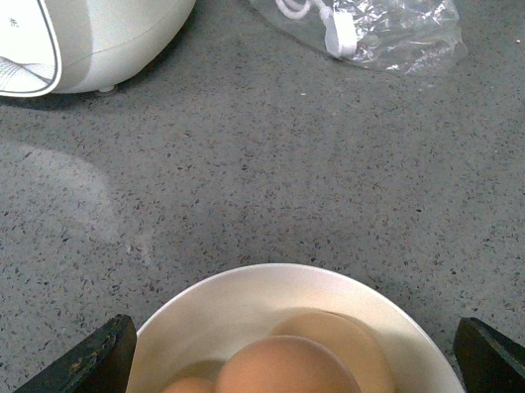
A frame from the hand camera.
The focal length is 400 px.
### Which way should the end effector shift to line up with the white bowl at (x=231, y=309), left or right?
left

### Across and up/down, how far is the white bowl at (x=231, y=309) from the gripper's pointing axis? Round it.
2 centimetres left, 3 centimetres down

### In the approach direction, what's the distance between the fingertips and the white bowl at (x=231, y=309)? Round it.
4 centimetres

